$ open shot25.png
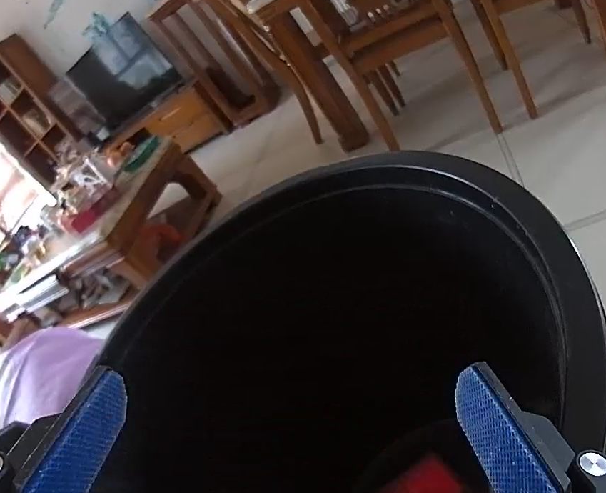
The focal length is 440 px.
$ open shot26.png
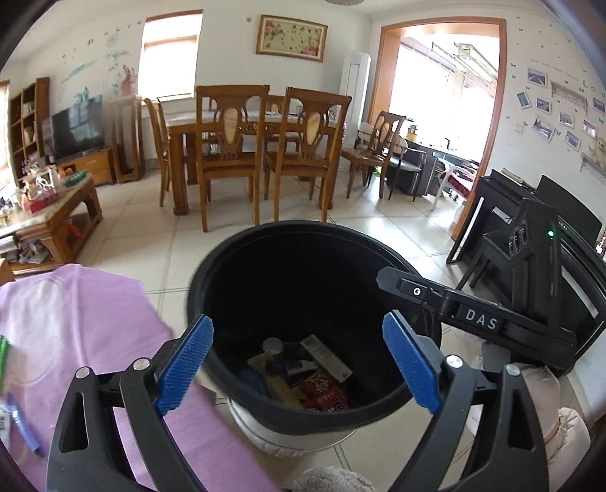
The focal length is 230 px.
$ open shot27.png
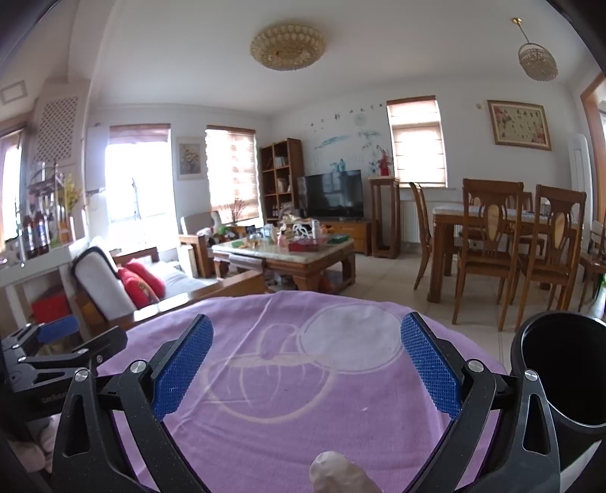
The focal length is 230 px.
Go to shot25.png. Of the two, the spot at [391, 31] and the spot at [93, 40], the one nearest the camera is the spot at [391, 31].
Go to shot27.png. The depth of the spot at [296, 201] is 415 cm.
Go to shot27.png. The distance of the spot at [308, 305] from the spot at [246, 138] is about 451 cm.
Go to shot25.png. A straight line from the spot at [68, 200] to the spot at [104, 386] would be 254 cm long.
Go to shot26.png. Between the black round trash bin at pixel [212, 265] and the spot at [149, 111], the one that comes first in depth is the black round trash bin at pixel [212, 265].
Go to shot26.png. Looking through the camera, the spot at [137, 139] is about 223 cm away.
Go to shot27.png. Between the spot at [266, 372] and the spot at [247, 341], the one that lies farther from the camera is the spot at [247, 341].
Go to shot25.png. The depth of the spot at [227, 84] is 324 cm.
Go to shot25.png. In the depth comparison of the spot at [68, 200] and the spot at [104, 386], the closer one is the spot at [104, 386].
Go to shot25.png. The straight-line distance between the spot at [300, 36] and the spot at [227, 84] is 171 cm.
